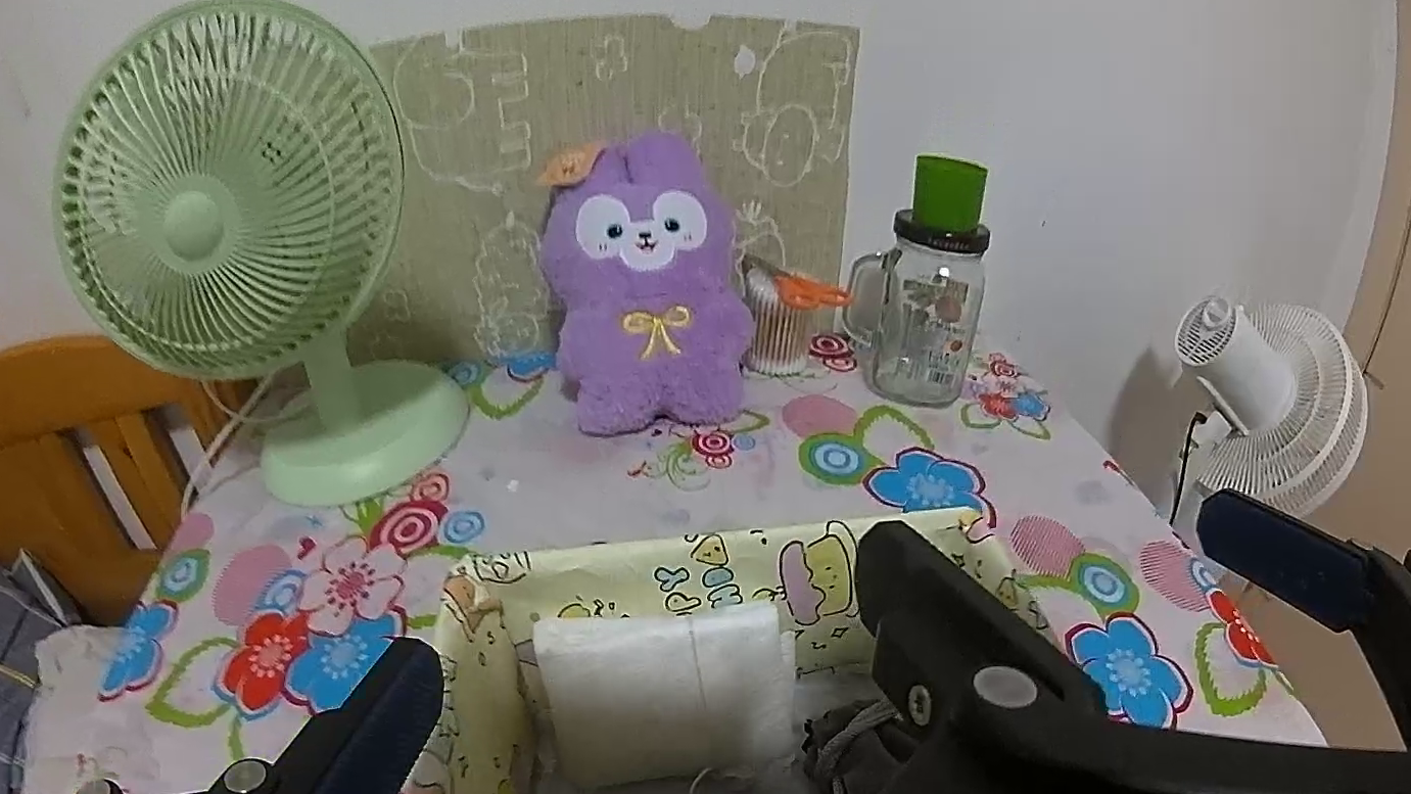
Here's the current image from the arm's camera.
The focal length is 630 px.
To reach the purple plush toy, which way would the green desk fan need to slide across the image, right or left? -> Right.
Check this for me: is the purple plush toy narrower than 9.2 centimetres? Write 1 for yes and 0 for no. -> 0
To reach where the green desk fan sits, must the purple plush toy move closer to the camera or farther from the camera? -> Closer.
